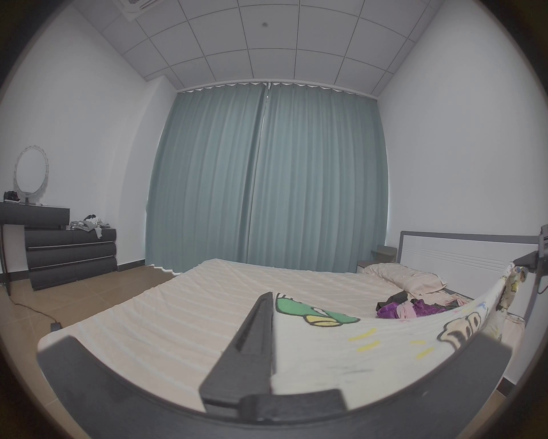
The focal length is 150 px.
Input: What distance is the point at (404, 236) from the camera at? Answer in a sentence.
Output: That's 1.26 m.
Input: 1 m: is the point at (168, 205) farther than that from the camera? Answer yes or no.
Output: yes
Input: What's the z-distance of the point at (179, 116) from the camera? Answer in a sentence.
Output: The point at (179, 116) sits about 1.79 m away.
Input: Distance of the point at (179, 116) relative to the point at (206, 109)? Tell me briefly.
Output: 0.49 m
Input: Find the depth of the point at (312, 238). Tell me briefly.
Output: Estimated at 1.64 m.
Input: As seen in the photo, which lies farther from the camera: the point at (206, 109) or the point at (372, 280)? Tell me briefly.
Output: The point at (206, 109).
